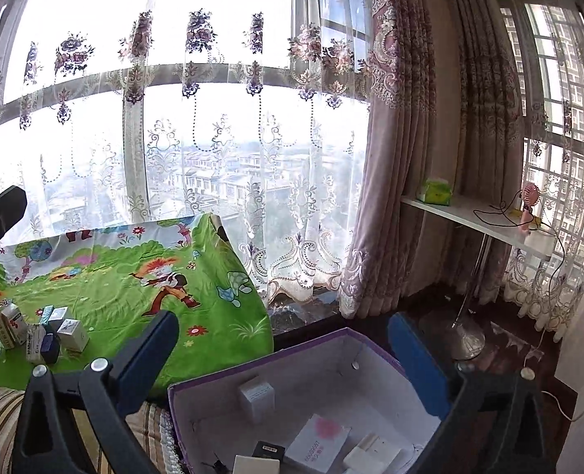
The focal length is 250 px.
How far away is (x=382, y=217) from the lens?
98.3 centimetres

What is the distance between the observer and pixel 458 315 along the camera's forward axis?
1.101 meters

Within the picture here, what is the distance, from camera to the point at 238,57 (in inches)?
27.62

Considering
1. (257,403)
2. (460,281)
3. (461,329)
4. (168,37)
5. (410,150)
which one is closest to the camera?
(257,403)

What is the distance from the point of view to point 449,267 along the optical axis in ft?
4.698

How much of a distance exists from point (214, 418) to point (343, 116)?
1088 millimetres

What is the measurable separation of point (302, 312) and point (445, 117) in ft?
4.121

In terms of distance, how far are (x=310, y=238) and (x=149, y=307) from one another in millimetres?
759

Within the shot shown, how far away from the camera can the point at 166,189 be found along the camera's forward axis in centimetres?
77.4

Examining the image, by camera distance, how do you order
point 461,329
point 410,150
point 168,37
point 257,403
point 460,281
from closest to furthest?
1. point 257,403
2. point 168,37
3. point 410,150
4. point 461,329
5. point 460,281

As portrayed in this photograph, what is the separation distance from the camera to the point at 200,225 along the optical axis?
687 millimetres

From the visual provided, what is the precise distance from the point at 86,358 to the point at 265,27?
1.082 metres

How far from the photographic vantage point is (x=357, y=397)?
371 mm

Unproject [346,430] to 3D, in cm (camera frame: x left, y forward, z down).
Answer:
(-8.2, 28.3, 28.2)

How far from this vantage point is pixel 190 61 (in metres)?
0.629

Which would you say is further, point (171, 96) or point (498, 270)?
point (498, 270)

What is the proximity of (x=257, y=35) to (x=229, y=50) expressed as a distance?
11.1 cm

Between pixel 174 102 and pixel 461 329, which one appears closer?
pixel 174 102

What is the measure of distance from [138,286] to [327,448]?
49.9 centimetres

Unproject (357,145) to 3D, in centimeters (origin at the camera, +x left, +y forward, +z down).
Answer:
(-28.8, 102.8, -39.8)

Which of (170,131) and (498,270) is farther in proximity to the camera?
(498,270)

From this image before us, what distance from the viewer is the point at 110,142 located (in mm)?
634

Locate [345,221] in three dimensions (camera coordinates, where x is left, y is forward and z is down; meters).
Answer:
(-0.248, 1.155, -0.073)
